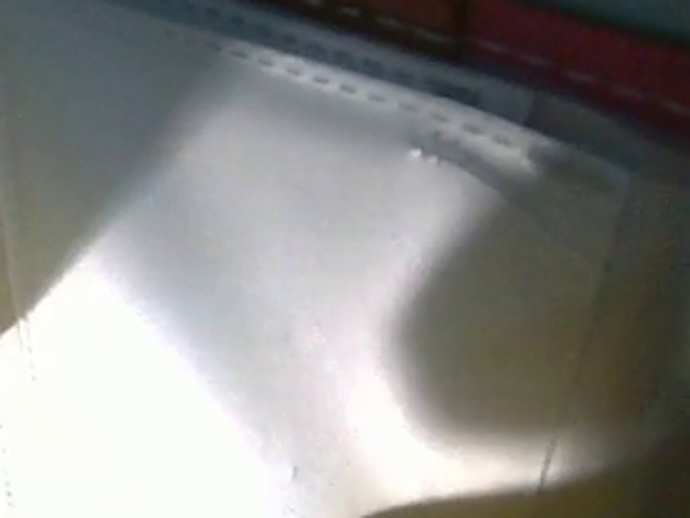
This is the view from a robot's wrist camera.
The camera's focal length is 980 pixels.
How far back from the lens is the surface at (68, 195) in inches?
roughly 3.4 inches

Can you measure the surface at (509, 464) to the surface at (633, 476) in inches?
roughly 0.3 inches

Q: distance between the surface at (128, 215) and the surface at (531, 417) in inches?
roughly 1.4 inches

